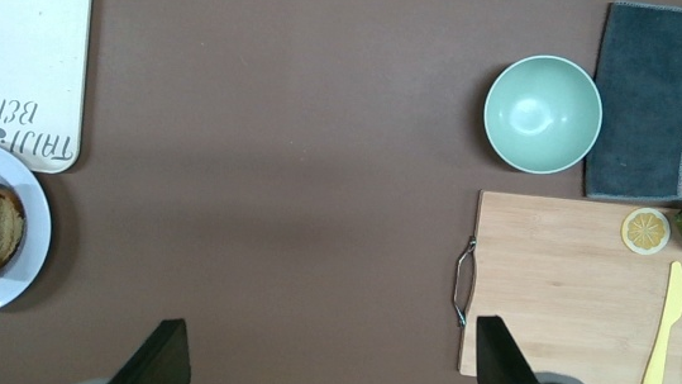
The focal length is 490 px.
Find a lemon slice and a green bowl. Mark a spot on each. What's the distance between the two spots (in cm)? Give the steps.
Lemon slice: at (645, 227), depth: about 59.3 cm
Green bowl: at (544, 105), depth: about 58.6 cm
Offset in the image plane: about 19.5 cm
Depth offset = 59.3 - 58.6 = 0.7 cm
Distance = sqrt(offset in the image plane^2 + depth offset^2) = sqrt(19.5^2 + 0.7^2) = 19.5 cm
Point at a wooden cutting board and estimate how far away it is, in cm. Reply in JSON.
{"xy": [578, 299], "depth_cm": 60.2}
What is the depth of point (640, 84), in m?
0.591
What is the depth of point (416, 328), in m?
0.620
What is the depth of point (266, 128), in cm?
60.6
